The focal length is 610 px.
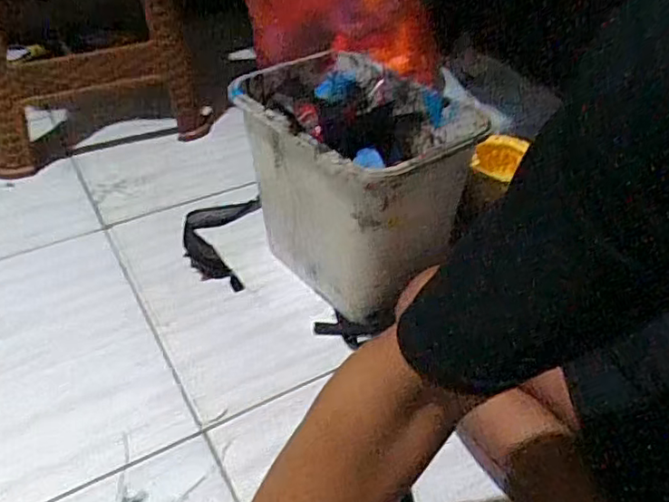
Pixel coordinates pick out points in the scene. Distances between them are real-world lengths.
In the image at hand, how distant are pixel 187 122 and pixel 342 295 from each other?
0.531m

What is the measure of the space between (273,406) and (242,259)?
0.790 feet

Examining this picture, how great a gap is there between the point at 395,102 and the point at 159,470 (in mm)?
469

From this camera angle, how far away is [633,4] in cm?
84.6

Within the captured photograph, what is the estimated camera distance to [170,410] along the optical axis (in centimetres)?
64.7

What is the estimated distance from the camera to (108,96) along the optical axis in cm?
103.3

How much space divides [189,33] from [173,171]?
0.248 metres

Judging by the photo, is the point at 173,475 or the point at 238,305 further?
the point at 238,305

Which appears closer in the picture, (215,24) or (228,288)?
(228,288)

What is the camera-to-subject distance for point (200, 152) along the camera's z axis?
102.0cm

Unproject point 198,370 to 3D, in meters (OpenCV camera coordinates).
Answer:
(-0.153, 0.134, 0.686)

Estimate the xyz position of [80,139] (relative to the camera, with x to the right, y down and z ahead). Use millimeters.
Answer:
(-435, -192, 1041)

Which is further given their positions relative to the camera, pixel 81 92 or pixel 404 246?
pixel 81 92

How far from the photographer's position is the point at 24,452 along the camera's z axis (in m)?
0.605

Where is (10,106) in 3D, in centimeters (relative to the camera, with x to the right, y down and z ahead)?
(-49.7, -22.2, 93.3)

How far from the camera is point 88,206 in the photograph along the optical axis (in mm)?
905

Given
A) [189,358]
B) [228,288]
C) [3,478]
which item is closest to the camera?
[3,478]

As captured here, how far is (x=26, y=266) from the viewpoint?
81.0 cm

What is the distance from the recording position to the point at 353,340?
70.7 centimetres

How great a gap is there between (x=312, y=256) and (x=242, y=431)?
0.226m

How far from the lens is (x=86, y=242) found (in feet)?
2.788

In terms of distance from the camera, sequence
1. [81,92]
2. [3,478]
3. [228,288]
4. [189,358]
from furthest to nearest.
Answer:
[81,92] → [228,288] → [189,358] → [3,478]

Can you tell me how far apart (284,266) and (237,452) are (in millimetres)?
273
